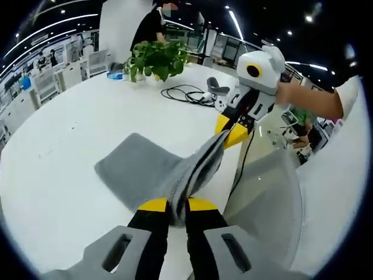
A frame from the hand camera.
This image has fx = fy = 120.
Quick one: depth of the grey towel at [145, 166] (inches)?
=> 12.6
Can you see whether pixel [109, 91] or pixel [215, 59] is farther from the camera?
=> pixel [215, 59]
Give me the depth of pixel [219, 202]. Report lengths in inches.
=> 11.1
Find the distance between pixel [179, 187] and the camera. Report lengths in inches.
=> 4.2
What's the z-distance of pixel [250, 54] from the camera (inches)?
=> 5.7
Report the depth value at pixel [145, 177]. Report lengths in inches.
=> 11.8
How far apart, point to point, are the grey towel at [145, 166] and pixel [250, 54] (inches)?
=> 13.8
Estimate how far from the lens pixel [136, 179] is. Report lengths in inches.
=> 11.4
